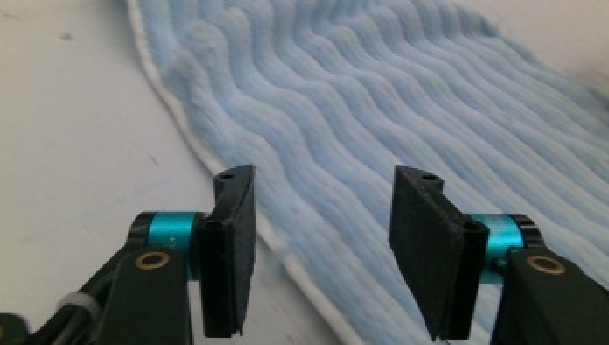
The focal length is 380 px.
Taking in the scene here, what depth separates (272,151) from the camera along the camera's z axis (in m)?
0.17

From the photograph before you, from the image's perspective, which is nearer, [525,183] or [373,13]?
[525,183]

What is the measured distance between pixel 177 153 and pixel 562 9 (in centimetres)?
41.4

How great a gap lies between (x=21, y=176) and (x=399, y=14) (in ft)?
0.81

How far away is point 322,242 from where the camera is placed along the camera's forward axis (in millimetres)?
148

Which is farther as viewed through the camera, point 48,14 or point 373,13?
point 373,13

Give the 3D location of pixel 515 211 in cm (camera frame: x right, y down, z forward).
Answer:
(9.9, 1.8, 18.3)

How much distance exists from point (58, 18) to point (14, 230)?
14.0 cm

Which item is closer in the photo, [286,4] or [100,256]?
[100,256]

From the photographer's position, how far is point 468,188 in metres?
0.19

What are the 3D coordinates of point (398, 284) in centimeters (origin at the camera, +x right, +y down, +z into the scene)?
(3.5, 4.2, 14.3)

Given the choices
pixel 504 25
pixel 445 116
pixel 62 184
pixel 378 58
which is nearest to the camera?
pixel 62 184

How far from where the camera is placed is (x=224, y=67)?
0.665 ft

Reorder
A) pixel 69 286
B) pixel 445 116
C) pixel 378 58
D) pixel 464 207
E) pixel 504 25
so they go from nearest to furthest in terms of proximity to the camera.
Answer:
pixel 69 286 < pixel 464 207 < pixel 445 116 < pixel 378 58 < pixel 504 25

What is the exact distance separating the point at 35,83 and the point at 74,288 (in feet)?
0.36

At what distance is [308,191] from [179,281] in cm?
10.5

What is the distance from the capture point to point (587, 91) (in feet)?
0.92

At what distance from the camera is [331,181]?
170 mm

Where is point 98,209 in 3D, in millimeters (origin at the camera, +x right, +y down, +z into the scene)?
(-76, 14, 136)

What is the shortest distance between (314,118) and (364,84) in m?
0.05

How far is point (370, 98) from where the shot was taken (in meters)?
0.22

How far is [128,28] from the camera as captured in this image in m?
0.21

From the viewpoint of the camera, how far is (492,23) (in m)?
0.32
